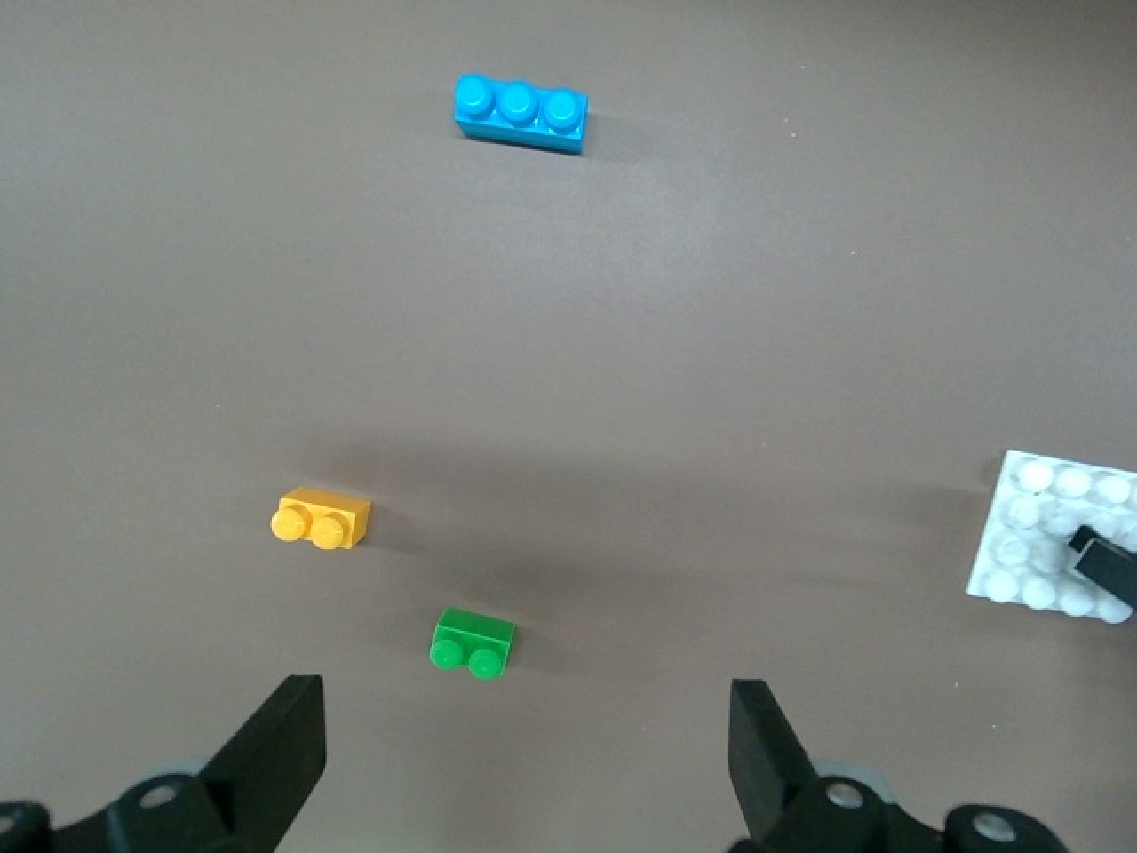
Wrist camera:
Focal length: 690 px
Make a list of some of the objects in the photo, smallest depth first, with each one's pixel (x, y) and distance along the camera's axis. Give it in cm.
blue toy brick: [526, 114], 49.0 cm
yellow toy brick: [327, 519], 53.8 cm
green toy brick: [477, 642], 55.9 cm
white toy brick plate: [1024, 555], 56.0 cm

